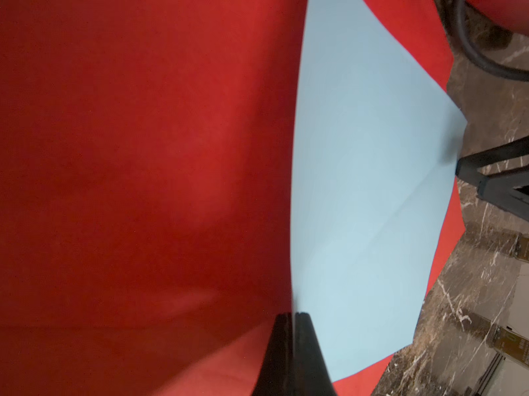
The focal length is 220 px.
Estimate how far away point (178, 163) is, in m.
0.067
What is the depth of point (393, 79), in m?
0.110
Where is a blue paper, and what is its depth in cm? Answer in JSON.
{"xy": [379, 127], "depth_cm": 10.9}
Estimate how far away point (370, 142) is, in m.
0.107
